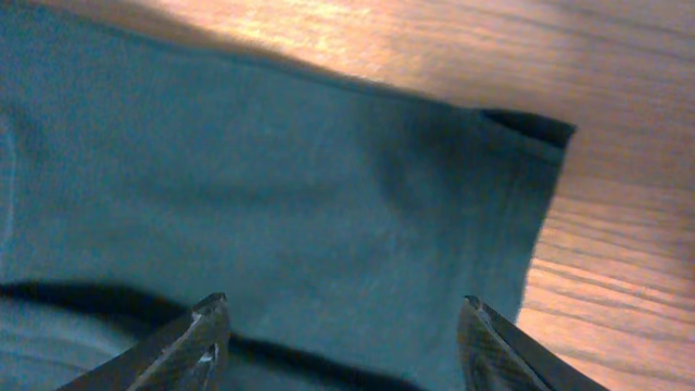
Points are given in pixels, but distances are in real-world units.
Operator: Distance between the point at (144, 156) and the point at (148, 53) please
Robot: Straight line: 6.0 centimeters.
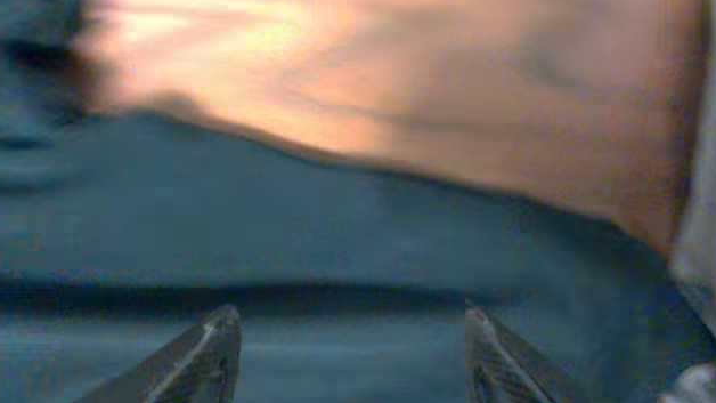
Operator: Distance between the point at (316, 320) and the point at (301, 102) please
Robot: Straight line: 11.5 centimeters.
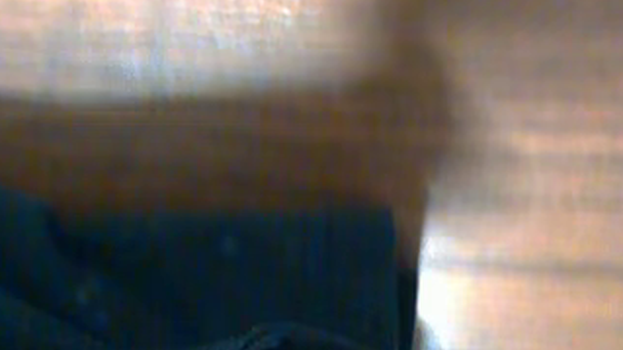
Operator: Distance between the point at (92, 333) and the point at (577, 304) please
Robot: Straight line: 12.1 centimeters.
